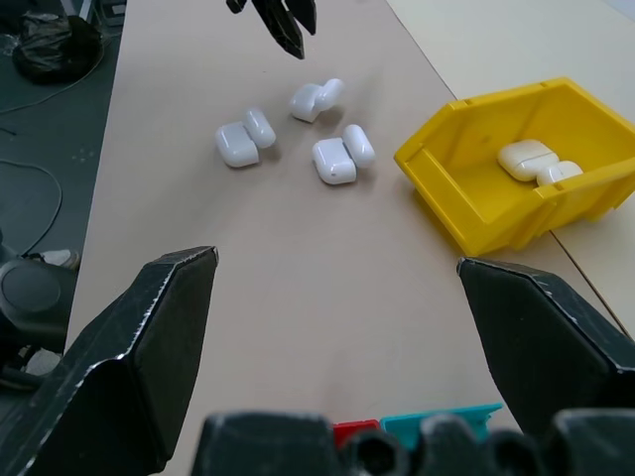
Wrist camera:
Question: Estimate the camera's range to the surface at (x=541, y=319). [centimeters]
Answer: Somewhere near 6.9 centimeters.

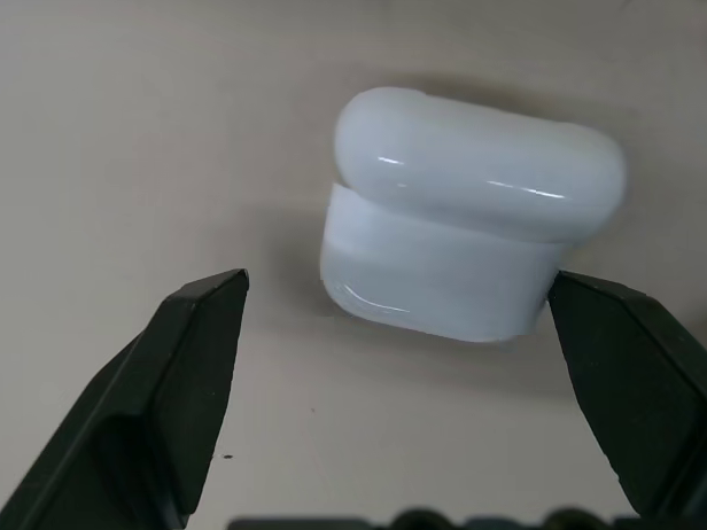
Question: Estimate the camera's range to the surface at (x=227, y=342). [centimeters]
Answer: Somewhere near 8.7 centimeters.

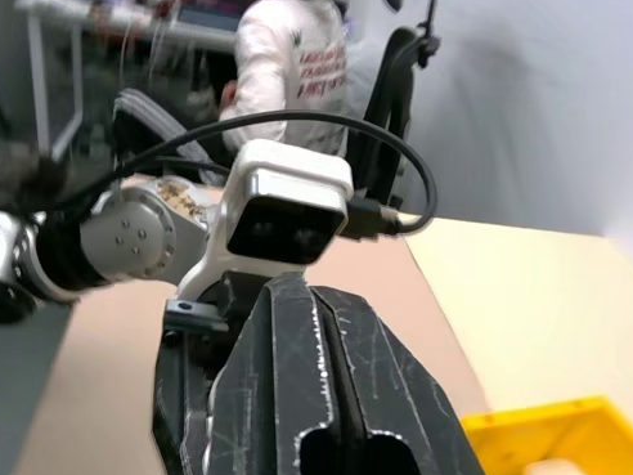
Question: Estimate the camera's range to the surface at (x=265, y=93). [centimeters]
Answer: Somewhere near 96.2 centimeters.

